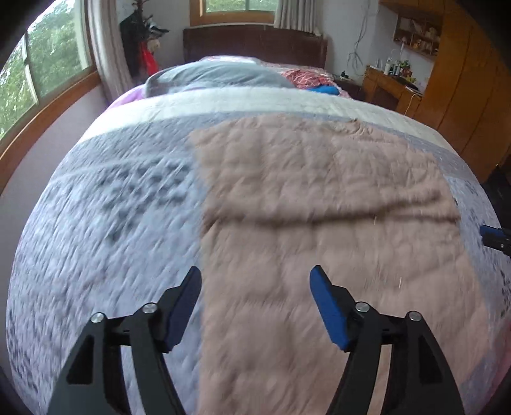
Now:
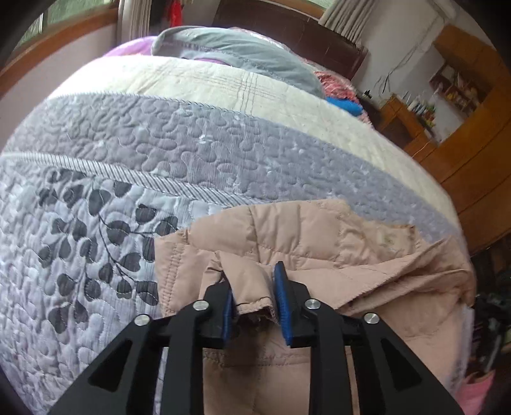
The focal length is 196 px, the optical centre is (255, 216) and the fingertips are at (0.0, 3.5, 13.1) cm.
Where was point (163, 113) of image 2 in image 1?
[169, 125]
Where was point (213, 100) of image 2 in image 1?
[198, 111]
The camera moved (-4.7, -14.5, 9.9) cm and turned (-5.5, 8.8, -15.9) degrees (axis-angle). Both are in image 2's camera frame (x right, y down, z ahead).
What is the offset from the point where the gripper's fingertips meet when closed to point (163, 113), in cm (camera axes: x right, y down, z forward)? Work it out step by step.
Match in image 1: (169, 125)
Lens distortion: too large to triangulate
Depth ≈ 22.4 cm
Right of the camera ≈ -12.9 cm
Down from the camera ≈ -14.5 cm
Offset = (right, down, depth) - fingertips = (-12.9, -14.5, 22.4) - (0.0, 3.5, 13.1) = (-12.9, -18.0, 9.3) cm
Between the fingers? no
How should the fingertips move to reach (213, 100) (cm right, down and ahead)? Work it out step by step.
Match in image 1: (198, 111)
Lens distortion: too large to triangulate
Depth ≈ 26.9 cm
Right of the camera ≈ -6.7 cm
Down from the camera ≈ -18.6 cm
Offset = (right, down, depth) - fingertips = (-6.7, -18.6, 26.9) - (0.0, 3.5, 13.1) = (-6.7, -22.1, 13.8) cm
Between the fingers? no
